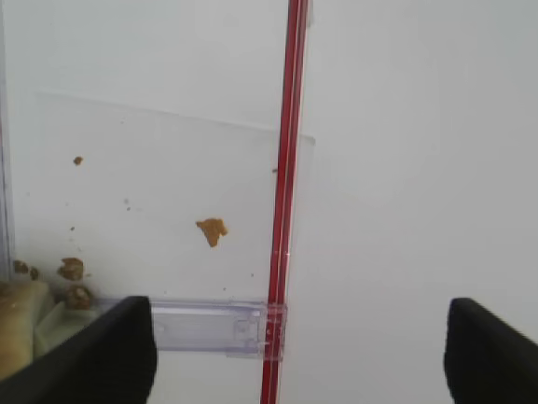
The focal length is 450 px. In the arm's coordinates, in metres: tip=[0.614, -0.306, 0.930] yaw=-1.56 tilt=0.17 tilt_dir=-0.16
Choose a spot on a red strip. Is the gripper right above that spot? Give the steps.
Red strip: at (296, 13)
Where the gripper would land: (291, 204)
Gap right in the picture ≈ 0.002 m
Gap up in the picture ≈ 0.109 m
Picture right, in the arm's axes = (cos(yaw), sin(yaw)) = (cos(-1.56), sin(-1.56)) = (0.011, -1.000)
Picture up, in the arm's axes = (-sin(yaw), cos(yaw)) = (1.000, 0.011)
Move = gap right · picture right + gap up · picture up = 0.002 · (0.011, -1.000) + 0.109 · (1.000, 0.011) = (0.109, -0.001) m
Target = tip + move = (0.614, -0.306) + (0.109, -0.001) = (0.723, -0.307) m
Distance to move = √(0.109² + (-0.001)²) = 0.109 m
Lined up (within 0.02 m)? 0.109 ≥ 0.02, so no
